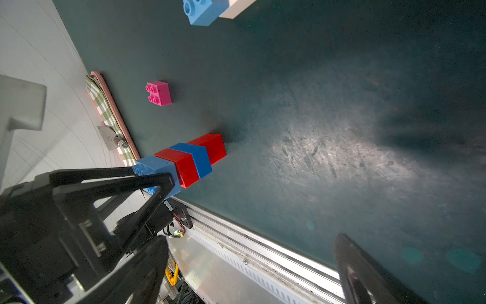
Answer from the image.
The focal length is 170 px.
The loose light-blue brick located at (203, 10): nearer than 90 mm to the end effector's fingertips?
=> no
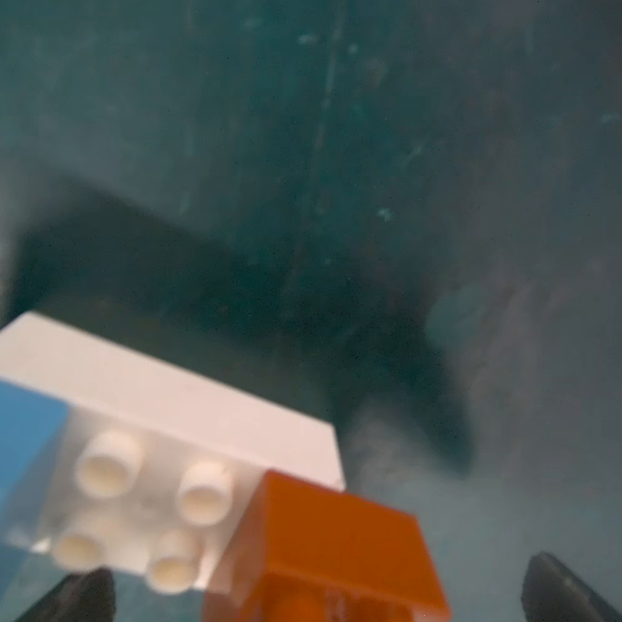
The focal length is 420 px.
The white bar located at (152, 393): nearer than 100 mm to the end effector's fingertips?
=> yes
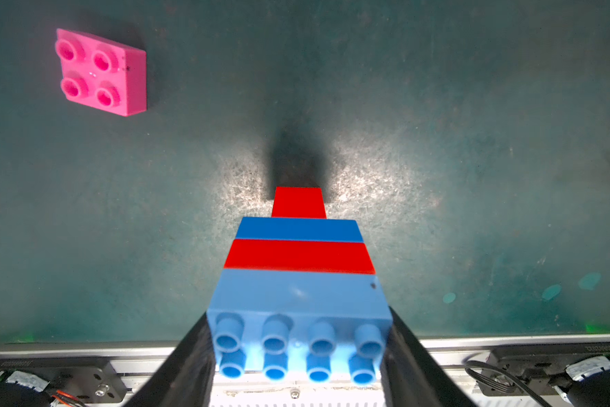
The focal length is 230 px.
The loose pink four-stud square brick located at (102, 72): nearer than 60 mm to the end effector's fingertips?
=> no
